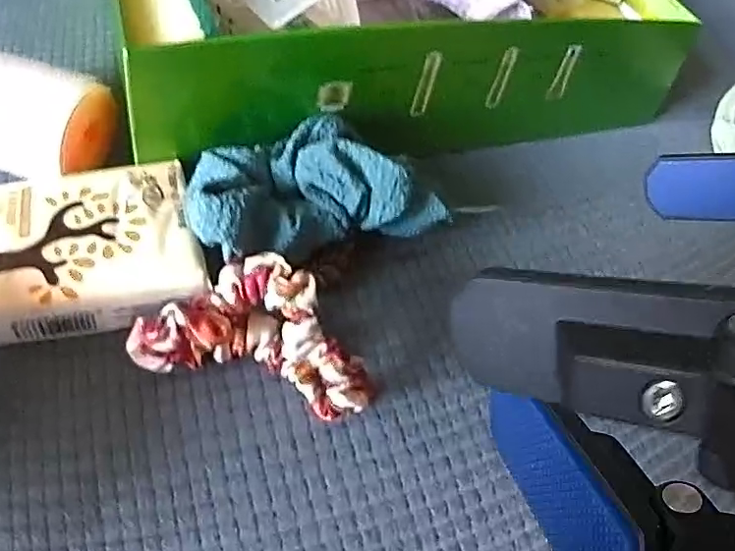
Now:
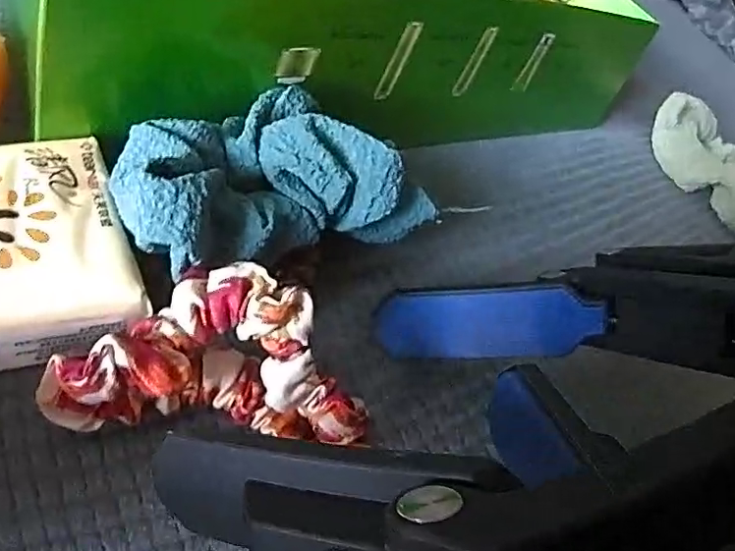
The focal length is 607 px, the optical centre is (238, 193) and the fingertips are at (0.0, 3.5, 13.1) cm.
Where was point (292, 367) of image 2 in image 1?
[302, 329]
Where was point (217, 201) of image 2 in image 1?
[259, 209]
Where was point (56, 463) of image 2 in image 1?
[140, 392]
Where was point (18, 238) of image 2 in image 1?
[118, 237]
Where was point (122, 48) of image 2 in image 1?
[192, 95]
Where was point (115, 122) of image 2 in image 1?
[194, 148]
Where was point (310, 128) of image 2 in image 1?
[334, 150]
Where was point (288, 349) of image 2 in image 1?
[299, 315]
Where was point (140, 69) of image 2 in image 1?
[209, 109]
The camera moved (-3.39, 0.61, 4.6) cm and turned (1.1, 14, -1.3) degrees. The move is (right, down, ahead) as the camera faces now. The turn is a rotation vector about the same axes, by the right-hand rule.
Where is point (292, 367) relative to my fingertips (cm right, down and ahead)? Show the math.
Match in image 1: (302, 329)
Lens distortion: small
With the camera's turn undone = (302, 329) rotated by (-1.1, -14, 1.3) degrees = (150, 342)
Disparity in x = 150 - 292 = -142 px
Pixels from centre = 150 - 238 = -88 px
Depth = (focal length * move right - pixels from centre * move ahead) / disparity = (607 * (-3.39) - (-88) * 4.6) / (-142) = (-2057.73 - (-404.8)) / (-142) = -1652.93 / (-142) = 11.6 cm
Right of the camera: about 1.1 cm
Down from the camera: about 3.5 cm
Offset = (right, down, depth) - fingertips = (1.1, 3.5, 11.6) - (0.0, 3.5, 13.1) = (1.1, 0.0, -1.5) cm
Would closing now pinch that exact spot? yes
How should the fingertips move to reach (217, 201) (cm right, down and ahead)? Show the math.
Match in image 1: (259, 209)
Lens distortion: small
With the camera's turn undone = (259, 209) rotated by (-1.1, -14, 1.3) degrees = (108, 220)
Disparity in x = 108 - 217 = -109 px
Pixels from centre = 108 - 238 = -130 px
Depth = (focal length * move right - pixels from centre * move ahead) / disparity = (607 * (-3.39) - (-130) * 4.6) / (-109) = (-2057.73 - (-598)) / (-109) = -1459.73 / (-109) = 13.4 cm
Right of the camera = (x - centre x) * depth / focal length = (217 - 238) * 13.4 / 607 = -0.5 cm
Down from the camera = (y - centre y) * depth / focal length = (201 - 193) * 13.4 / 607 = 0.2 cm
Offset = (right, down, depth) - fingertips = (-0.5, 0.2, 13.4) - (0.0, 3.5, 13.1) = (-0.5, -3.3, 0.3) cm
Would closing now pinch that exact spot? no
